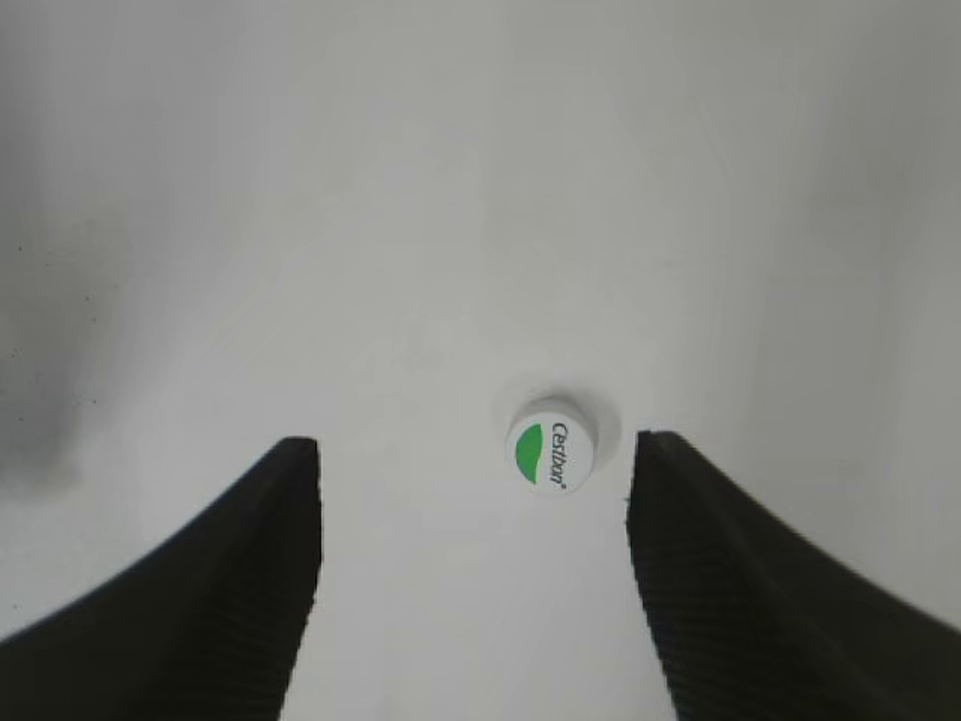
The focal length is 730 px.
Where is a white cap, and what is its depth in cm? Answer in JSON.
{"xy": [551, 443], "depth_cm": 23.6}
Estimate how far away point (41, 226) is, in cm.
25.8
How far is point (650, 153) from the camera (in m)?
0.224
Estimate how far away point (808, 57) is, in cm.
21.2
